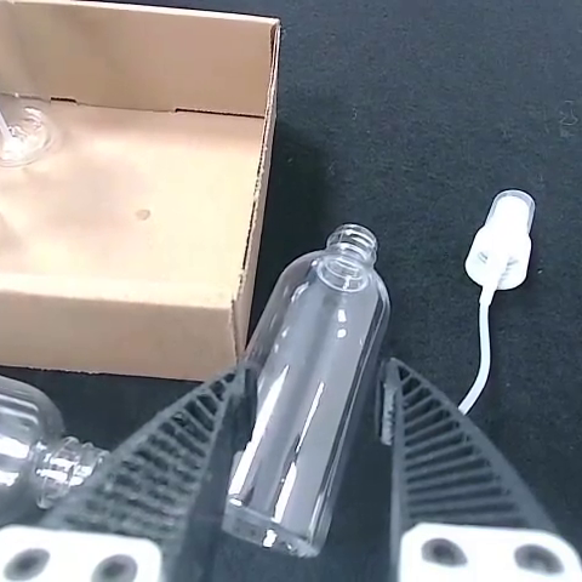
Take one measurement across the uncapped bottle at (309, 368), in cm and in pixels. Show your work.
Physical size ≈ 11.2 cm
Edges: (257, 545), (352, 224)
Apparent size = √((352 - 257)² + (545 - 224)²) = 335 px
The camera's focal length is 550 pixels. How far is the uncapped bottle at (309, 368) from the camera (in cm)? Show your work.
Distance = focal length · physical size / apparent size = 550 · 11.2 / 335 = 18.4 cm
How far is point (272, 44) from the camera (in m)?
0.24
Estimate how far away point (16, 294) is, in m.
0.15
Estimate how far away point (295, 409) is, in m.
0.16
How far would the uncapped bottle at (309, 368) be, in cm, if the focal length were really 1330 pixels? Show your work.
Distance = focal length · physical size / apparent size = 1330 · 11.2 / 335 = 44.5 cm
